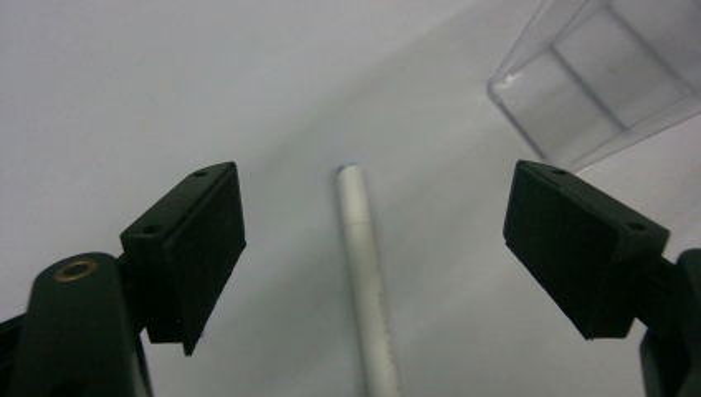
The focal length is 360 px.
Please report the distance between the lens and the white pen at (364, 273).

Roughly 15.3 centimetres from the viewpoint.

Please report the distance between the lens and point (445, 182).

Roughly 17.3 centimetres from the viewpoint.

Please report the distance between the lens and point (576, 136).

Roughly 17.8 centimetres from the viewpoint.

